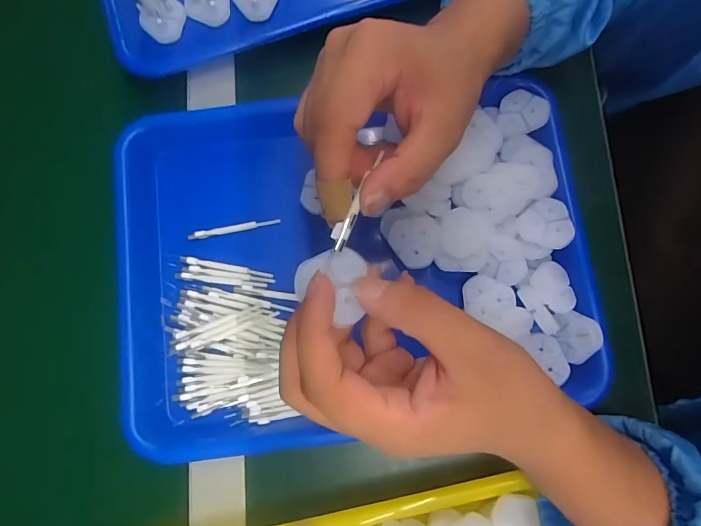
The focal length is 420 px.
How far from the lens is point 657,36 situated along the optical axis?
0.296 meters

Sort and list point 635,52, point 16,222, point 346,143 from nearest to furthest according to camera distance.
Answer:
point 346,143
point 635,52
point 16,222

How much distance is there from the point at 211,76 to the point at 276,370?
0.246 m

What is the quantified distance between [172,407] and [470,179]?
10.55 inches

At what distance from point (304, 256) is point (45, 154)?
1.873ft

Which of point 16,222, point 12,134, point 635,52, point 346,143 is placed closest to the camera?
point 346,143

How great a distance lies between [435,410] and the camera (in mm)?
183

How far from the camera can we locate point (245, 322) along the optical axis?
12.06 inches

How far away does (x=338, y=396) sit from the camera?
17.5 centimetres

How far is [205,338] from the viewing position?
302mm

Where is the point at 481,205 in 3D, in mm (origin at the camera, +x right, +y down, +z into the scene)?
(94, -41, 304)

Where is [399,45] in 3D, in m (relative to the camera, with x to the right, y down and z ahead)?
(0.024, -0.106, 0.208)

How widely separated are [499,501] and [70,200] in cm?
76.0

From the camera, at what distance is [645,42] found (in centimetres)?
30.6

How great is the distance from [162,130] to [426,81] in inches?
8.33

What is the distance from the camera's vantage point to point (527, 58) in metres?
0.293

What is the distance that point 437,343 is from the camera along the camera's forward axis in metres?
0.187

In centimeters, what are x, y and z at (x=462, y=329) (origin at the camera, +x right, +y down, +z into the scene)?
(5.0, 3.0, 18.8)

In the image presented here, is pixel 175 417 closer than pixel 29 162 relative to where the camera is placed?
Yes

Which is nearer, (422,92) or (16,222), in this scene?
(422,92)

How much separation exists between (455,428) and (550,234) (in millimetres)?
172

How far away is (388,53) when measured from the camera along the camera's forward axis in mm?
202

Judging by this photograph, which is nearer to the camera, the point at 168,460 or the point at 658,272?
the point at 168,460
